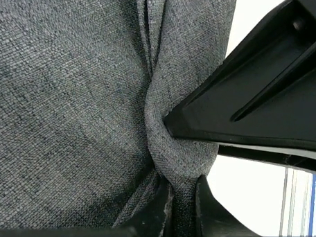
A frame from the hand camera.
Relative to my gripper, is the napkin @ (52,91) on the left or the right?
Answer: left
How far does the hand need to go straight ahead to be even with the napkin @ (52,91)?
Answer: 9 millimetres
